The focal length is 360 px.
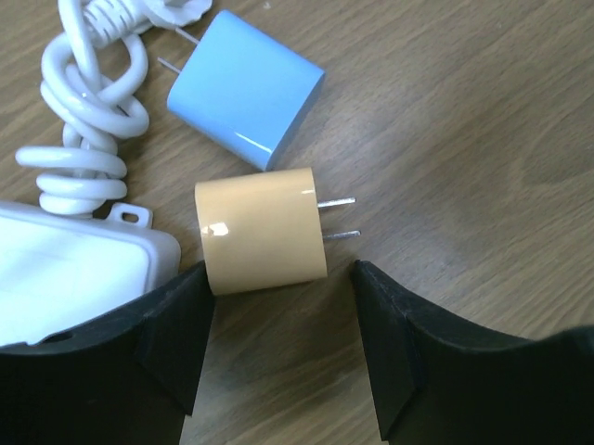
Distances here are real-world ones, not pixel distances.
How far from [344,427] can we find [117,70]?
0.587ft

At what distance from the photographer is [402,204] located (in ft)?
0.502

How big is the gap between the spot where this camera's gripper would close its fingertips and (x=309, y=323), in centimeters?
2.7

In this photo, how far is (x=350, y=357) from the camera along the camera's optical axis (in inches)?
6.10

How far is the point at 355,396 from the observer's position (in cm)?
15.6

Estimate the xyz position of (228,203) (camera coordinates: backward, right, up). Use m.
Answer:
(-0.125, -0.024, 0.008)

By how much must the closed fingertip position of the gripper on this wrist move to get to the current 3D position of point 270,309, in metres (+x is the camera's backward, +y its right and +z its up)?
(-0.004, -0.006, -0.018)

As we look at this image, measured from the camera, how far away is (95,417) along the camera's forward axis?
65 mm

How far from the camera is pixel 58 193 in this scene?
4.86 inches

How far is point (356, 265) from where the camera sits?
0.149 m

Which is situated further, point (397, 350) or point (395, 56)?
point (395, 56)

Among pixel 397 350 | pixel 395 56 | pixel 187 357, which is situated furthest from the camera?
pixel 395 56

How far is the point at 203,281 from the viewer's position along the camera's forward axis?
0.431ft

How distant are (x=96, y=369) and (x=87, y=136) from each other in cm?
9.0

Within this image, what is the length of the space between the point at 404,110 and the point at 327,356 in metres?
0.109

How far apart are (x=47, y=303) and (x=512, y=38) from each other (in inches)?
8.12

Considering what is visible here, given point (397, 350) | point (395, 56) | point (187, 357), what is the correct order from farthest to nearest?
point (395, 56) > point (187, 357) > point (397, 350)

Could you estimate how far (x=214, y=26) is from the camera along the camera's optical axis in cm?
12.2

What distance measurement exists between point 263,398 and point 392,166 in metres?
0.113

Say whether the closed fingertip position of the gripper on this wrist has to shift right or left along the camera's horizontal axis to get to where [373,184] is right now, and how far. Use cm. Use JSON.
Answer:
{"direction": "right", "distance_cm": 3.7}

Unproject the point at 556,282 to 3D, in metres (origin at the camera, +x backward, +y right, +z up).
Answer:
(-0.155, 0.111, -0.024)

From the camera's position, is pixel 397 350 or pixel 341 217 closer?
pixel 397 350

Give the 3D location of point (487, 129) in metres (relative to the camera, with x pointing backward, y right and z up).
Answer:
(-0.152, 0.080, 0.042)

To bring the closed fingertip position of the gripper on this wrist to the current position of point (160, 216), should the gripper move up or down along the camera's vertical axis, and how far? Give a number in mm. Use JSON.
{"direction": "up", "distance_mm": 21}

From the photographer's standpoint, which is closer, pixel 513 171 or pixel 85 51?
pixel 85 51

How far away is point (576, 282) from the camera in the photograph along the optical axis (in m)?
0.155
